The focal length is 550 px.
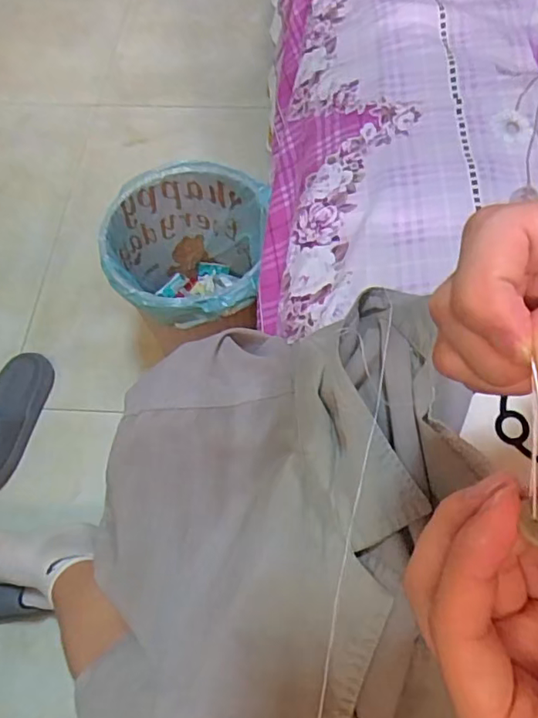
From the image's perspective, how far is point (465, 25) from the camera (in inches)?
27.23

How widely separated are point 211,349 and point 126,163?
40.20 inches

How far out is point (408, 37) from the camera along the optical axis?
687 millimetres

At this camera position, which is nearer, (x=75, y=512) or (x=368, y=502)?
(x=368, y=502)

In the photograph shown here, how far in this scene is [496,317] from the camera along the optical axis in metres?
0.151

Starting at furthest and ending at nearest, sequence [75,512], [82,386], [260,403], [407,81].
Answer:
[82,386] > [75,512] > [407,81] > [260,403]

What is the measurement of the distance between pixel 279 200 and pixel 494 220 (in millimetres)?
575

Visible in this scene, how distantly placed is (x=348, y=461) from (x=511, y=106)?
1.691ft

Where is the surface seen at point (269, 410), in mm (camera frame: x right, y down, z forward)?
(0, 33, 355)

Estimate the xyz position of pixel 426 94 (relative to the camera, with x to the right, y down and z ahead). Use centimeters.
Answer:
(18.1, -30.4, 63.8)

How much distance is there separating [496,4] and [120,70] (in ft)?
2.946

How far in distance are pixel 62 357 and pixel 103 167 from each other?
47.6cm

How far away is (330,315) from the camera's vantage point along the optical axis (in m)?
0.529

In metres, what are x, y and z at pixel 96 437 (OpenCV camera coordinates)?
(-0.289, 0.133, 0.929)

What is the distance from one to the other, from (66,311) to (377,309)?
0.796 metres

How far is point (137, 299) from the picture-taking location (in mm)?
742

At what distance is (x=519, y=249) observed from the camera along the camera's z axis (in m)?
0.152

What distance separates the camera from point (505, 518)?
0.490 ft

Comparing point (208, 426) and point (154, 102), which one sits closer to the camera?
point (208, 426)

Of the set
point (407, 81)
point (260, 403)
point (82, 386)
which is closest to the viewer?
point (260, 403)

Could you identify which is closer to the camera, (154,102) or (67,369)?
(67,369)

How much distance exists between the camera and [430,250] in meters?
0.546

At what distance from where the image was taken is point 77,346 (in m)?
1.046
